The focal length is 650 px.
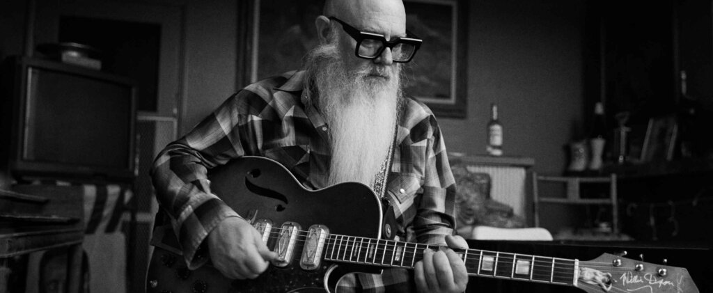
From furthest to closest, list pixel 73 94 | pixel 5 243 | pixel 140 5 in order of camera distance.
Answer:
pixel 140 5, pixel 73 94, pixel 5 243

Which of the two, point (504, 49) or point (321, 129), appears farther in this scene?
point (504, 49)

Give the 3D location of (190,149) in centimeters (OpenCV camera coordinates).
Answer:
(-38, 1, 151)

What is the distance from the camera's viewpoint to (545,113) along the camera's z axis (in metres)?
4.93

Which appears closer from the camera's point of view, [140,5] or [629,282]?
[629,282]

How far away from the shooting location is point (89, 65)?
355 cm

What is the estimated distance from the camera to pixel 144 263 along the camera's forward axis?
3871 mm

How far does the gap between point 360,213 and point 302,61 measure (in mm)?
756

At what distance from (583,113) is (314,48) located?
369cm

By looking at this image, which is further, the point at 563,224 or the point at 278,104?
the point at 563,224

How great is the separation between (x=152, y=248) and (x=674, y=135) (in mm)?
3221

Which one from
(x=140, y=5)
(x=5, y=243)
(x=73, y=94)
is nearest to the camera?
(x=5, y=243)

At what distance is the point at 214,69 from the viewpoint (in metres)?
4.41

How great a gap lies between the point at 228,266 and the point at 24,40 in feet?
11.5

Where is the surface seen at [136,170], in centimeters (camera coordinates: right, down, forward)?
(-129, 14, 382)

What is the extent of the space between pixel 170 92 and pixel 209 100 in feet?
0.84

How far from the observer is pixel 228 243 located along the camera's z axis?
126 cm

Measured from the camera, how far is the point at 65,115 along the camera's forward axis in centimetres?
332

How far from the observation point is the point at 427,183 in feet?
5.29

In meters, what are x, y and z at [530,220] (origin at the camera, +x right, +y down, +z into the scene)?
(1.26, 0.54, 4.72)

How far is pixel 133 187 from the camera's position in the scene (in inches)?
154

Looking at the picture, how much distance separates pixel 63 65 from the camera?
3.33m

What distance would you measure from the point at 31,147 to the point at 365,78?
2.26 metres
